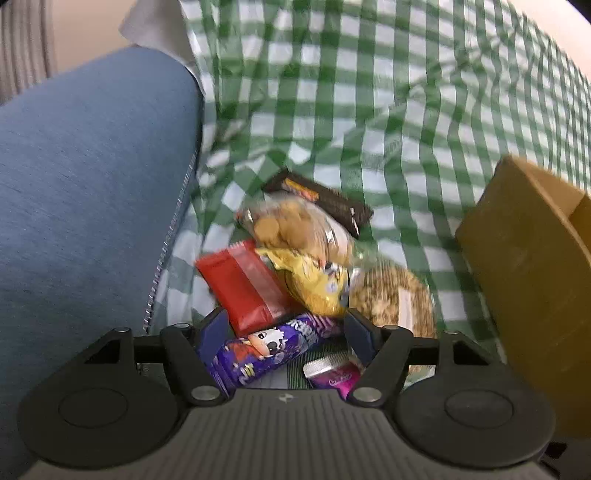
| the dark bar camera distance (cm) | 28.9 |
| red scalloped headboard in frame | No. |
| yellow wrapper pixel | (314, 281) |
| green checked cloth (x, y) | (369, 92) |
